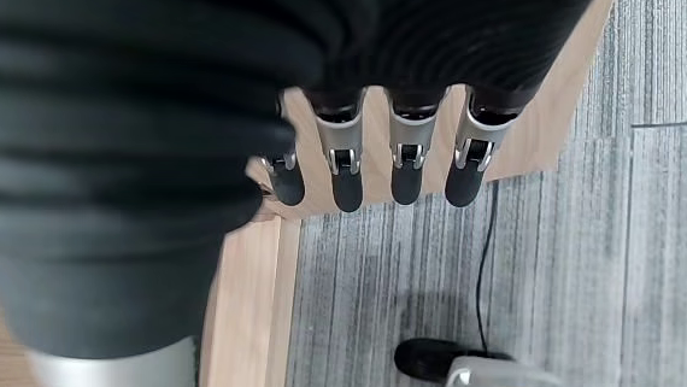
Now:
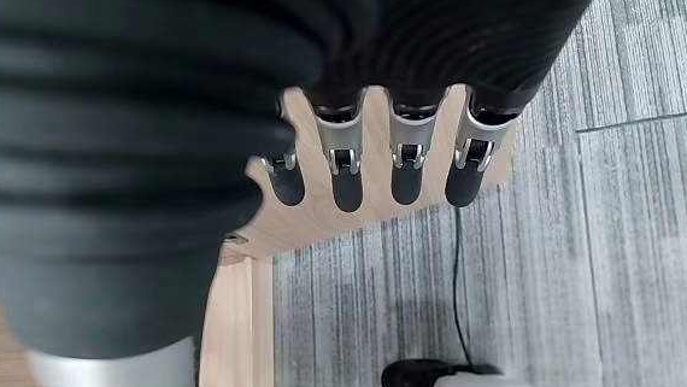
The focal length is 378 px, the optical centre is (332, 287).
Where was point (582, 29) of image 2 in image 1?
[654, 19]
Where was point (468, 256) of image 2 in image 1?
[499, 242]
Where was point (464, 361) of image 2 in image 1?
[480, 347]
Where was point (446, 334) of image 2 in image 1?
[466, 318]
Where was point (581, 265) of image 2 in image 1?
[616, 266]
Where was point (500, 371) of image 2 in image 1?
[517, 361]
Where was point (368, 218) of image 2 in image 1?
hidden
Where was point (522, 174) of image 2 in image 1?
[568, 163]
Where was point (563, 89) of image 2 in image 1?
[624, 80]
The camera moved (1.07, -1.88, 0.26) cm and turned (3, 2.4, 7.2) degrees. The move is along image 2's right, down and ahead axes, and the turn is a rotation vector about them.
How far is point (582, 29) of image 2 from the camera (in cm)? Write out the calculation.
In image 1: (654, 19)
Lens distortion: small
Corrected for the turn = (654, 19) rotated by (-3, -2.4, -7.2) degrees = (585, 21)
Parallax in y = 21 - 29 = -8 px, too small to triangulate
Depth ≈ 56.5 cm
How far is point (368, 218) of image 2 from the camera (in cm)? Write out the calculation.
In image 1: hidden, so can't triangulate
Depth ≈ 58.9 cm
